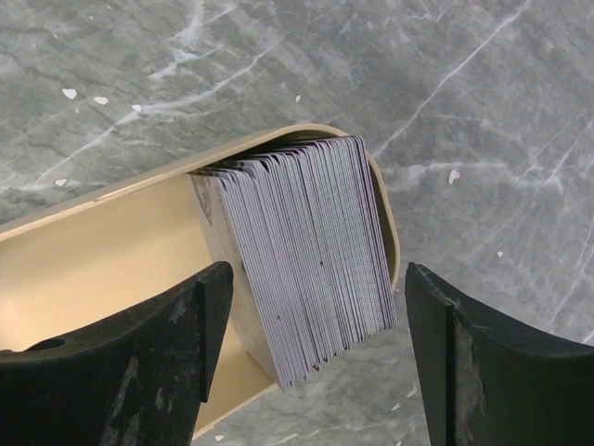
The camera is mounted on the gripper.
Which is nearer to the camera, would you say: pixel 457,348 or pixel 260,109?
pixel 457,348
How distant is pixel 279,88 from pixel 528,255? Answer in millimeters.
229 millimeters
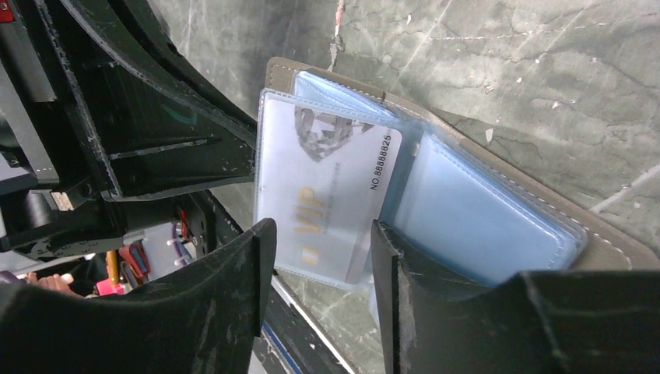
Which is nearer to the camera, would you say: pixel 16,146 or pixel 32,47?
pixel 32,47
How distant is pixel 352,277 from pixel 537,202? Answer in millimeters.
83 millimeters
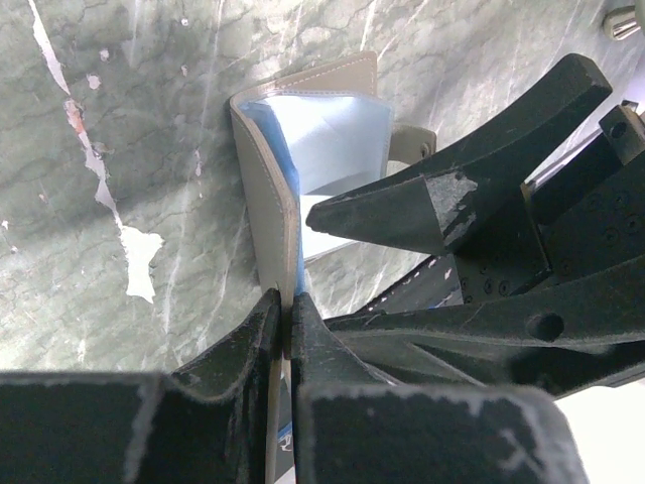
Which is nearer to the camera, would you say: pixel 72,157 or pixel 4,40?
pixel 4,40
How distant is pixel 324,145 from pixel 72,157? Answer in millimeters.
100 millimeters
